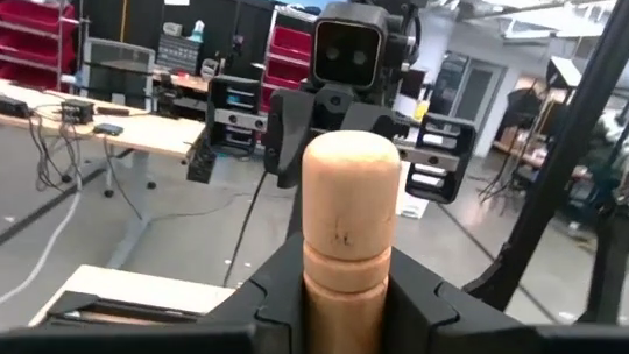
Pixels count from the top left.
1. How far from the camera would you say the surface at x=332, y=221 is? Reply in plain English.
The surface at x=332, y=221 appears at a camera distance of 0.07 m.
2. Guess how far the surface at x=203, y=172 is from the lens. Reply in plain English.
The picture puts the surface at x=203, y=172 at a depth of 2.05 m.
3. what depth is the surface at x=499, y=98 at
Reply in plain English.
The estimated depth of the surface at x=499, y=98 from the camera is 5.41 m.
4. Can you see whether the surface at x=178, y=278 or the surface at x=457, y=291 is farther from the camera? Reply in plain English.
Comparing the surface at x=457, y=291 and the surface at x=178, y=278, the more distant object is the surface at x=178, y=278.
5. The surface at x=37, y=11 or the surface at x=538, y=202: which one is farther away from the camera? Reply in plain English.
Between the surface at x=538, y=202 and the surface at x=37, y=11, the one that lies farther from the camera is the surface at x=37, y=11.
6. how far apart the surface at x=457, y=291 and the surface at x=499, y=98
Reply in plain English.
The Euclidean distance from the surface at x=457, y=291 to the surface at x=499, y=98 measures 6.04 m.
